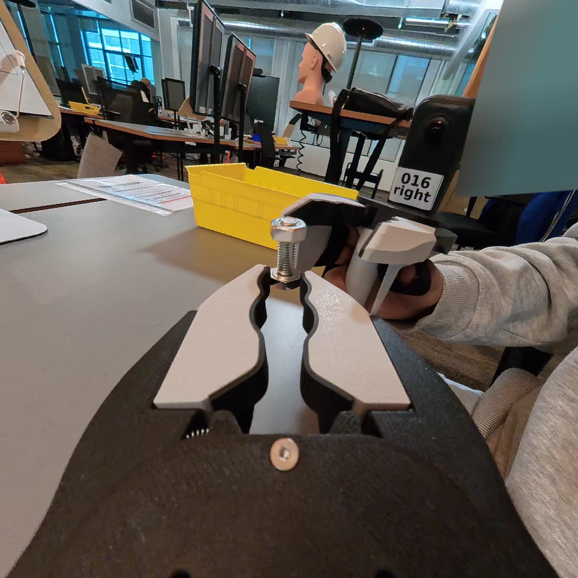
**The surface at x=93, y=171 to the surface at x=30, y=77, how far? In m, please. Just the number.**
2.479

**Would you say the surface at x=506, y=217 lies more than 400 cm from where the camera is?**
Nope.

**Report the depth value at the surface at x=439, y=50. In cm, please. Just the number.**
437.8

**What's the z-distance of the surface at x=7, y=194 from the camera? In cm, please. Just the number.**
44.6

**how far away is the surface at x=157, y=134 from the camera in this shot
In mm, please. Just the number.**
1939

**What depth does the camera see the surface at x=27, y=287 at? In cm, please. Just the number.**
25.3

